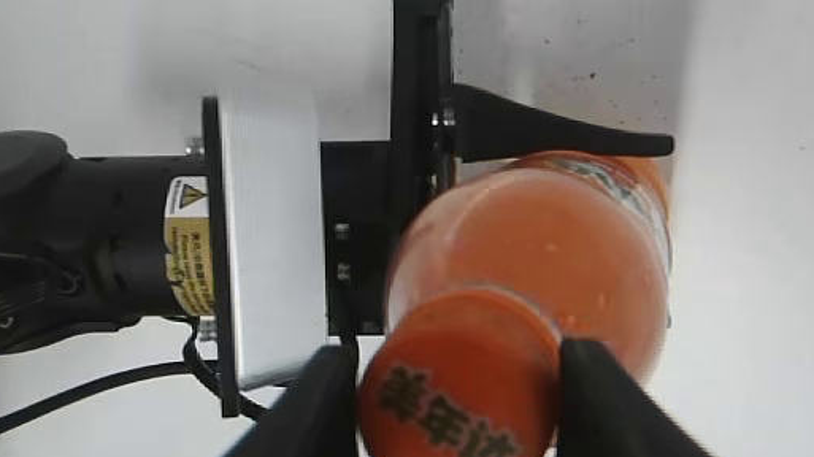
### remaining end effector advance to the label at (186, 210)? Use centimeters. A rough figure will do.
Roughly 11 centimetres.

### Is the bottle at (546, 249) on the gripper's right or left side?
Right.

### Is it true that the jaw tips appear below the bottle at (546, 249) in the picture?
Yep.

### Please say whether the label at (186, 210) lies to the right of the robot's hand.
Nope.

